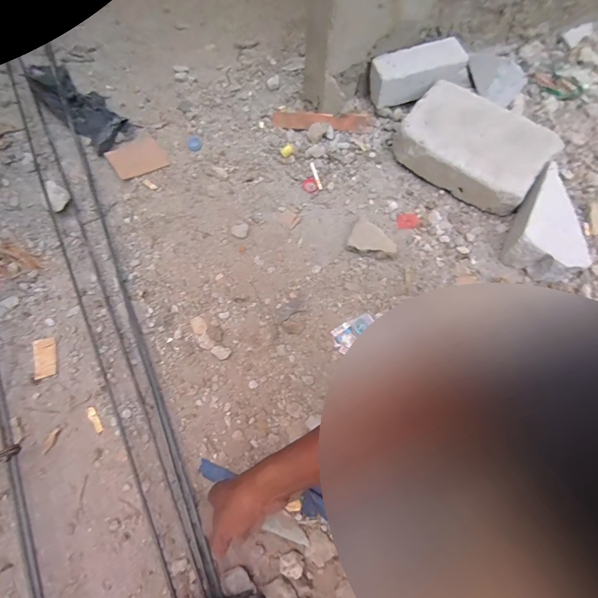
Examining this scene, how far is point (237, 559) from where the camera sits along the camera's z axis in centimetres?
49.5

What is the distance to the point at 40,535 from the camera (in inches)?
18.56

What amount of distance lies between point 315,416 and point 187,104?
76.4 cm

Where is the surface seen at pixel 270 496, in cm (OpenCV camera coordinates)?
(-3.2, 21.6, 37.6)

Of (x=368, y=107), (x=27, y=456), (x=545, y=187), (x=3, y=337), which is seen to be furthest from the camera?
(x=368, y=107)

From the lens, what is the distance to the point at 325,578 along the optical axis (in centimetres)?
47.4

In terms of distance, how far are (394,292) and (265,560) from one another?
47.0cm

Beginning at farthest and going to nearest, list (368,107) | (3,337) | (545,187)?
(368,107) → (545,187) → (3,337)

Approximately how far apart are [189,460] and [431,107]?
79.3 centimetres

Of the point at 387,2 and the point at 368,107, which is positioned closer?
the point at 387,2

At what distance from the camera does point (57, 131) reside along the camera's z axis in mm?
748

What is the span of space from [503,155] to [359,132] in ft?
0.996

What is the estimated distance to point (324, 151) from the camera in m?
0.763

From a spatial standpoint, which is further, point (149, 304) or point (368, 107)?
point (368, 107)

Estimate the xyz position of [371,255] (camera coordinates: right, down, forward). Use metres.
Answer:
(0.140, -0.085, 0.667)

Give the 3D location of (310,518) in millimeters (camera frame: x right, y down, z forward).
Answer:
(16, 318, 498)

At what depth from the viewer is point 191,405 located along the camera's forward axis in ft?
1.848

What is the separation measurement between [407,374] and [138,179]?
66.7cm

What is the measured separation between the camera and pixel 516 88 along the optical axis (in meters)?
0.744

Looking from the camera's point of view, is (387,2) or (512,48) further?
(512,48)

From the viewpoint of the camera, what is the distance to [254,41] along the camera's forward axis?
0.925 metres

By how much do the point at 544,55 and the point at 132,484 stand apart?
1.300 metres

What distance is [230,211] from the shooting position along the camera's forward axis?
716mm
